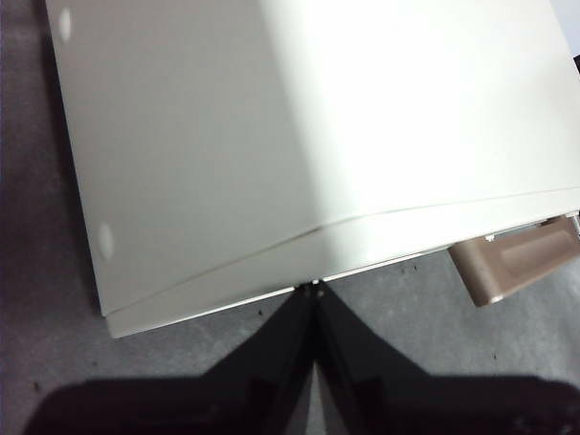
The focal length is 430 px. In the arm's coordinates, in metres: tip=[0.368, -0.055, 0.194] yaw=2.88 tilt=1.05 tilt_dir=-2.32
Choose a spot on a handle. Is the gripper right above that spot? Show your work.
Handle: at (517, 257)
Spot straight below the gripper: (109, 382)
Error right in the image ≈ 0.110 m
Error up in the image ≈ 0.043 m
Image right, in the arm's axes = (cos(yaw), sin(yaw)) = (cos(2.88), sin(2.88)) = (-0.966, 0.259)
Image up, in the arm's axes = (-sin(yaw), cos(yaw)) = (-0.259, -0.966)
Move = error right · image right + error up · image up = 0.110 · (-0.966, 0.259) + 0.043 · (-0.259, -0.966) = (-0.117, -0.013) m
Goal = tip + move = (0.368, -0.055) + (-0.117, -0.013) = (0.251, -0.068) m
Distance to move = √((-0.117)² + (-0.013)²) = 0.118 m
Lined up (within 0.02 m)? 0.118 ≥ 0.02, so no
